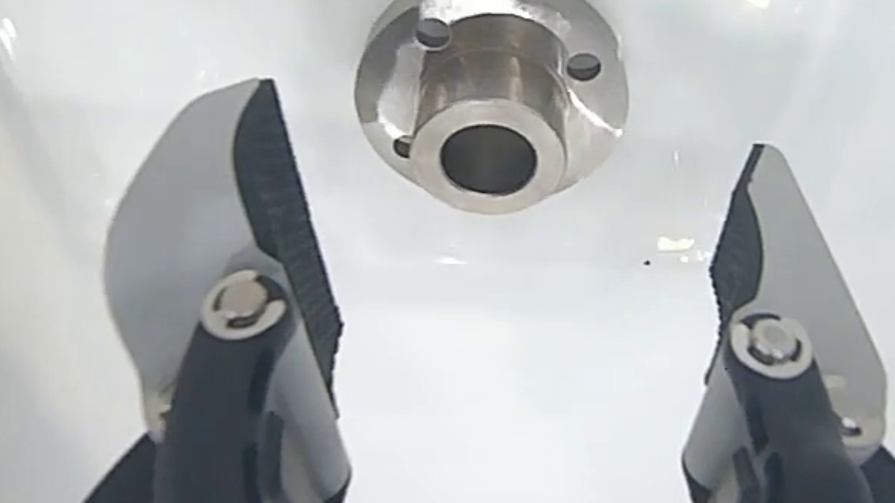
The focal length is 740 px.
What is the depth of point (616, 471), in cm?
28.0
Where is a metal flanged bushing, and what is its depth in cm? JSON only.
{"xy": [489, 86], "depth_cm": 13.3}
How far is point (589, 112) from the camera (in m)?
0.146
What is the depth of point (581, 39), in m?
0.140
